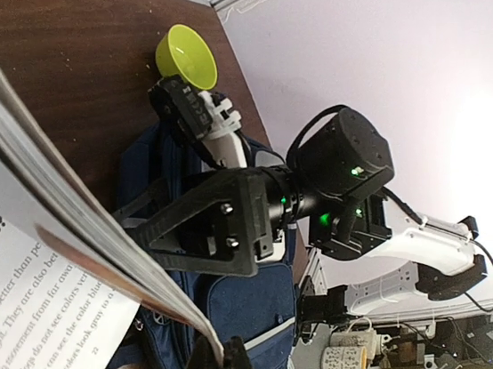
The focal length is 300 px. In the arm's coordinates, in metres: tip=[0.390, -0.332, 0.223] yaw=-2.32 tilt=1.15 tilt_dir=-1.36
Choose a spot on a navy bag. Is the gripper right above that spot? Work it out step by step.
Navy bag: pixel (253, 308)
Going straight down, the gripper lands at: (27, 315)
Error right in the picture ≈ 0.277 m
Error up in the picture ≈ 0.028 m
Picture right, in the arm's axes = (cos(yaw), sin(yaw)) = (cos(-2.32), sin(-2.32)) = (-0.681, -0.732)
Picture up, in the arm's axes = (-sin(yaw), cos(yaw)) = (0.732, -0.681)
Move = error right × picture right + error up × picture up = 0.277 × (-0.681, -0.732) + 0.028 × (0.732, -0.681) = (-0.168, -0.222) m
Goal = tip + move = (0.390, -0.332) + (-0.168, -0.222) = (0.222, -0.554) m
Distance to move = √((-0.168)² + (-0.222)²) = 0.278 m
Lined up (within 0.02 m)? 0.278 ≥ 0.02, so no
